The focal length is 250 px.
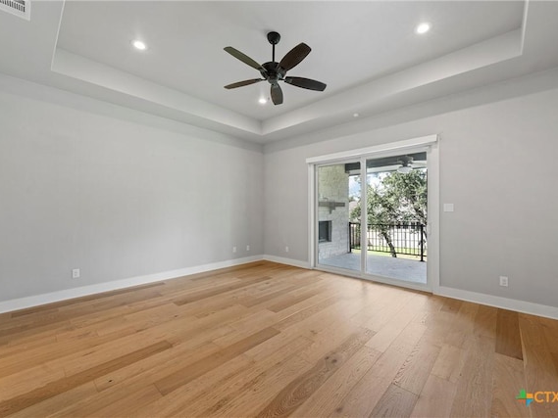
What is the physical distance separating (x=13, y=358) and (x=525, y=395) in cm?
392

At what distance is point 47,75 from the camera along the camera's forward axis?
317 cm

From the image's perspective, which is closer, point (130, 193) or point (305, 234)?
point (130, 193)

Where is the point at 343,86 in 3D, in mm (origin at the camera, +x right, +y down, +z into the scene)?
(1053, -1973, 3915)

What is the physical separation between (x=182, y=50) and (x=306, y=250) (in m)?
4.08

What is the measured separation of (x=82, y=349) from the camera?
2.26 metres

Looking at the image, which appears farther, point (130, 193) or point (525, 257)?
point (130, 193)

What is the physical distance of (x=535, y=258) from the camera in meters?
2.85

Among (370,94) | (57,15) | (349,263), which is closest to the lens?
(57,15)

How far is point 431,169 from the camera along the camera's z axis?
3.66 meters

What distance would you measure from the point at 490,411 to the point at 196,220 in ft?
15.4

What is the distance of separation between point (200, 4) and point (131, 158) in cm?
270

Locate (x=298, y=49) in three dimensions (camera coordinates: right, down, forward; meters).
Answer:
(0.19, -1.53, 2.34)

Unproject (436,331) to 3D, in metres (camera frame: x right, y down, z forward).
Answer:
(1.62, 1.25, 2.45)

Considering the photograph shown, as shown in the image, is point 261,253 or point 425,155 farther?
point 261,253

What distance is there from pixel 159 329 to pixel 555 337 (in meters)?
3.97

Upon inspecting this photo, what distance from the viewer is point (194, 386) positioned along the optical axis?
5.76ft

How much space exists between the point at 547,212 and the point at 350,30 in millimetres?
3122

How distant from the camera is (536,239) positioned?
2.85 meters

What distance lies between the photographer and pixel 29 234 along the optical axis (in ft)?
10.8

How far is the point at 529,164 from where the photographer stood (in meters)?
2.90

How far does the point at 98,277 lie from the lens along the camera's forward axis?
3797mm

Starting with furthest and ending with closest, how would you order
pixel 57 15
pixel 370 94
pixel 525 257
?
pixel 370 94 > pixel 525 257 > pixel 57 15
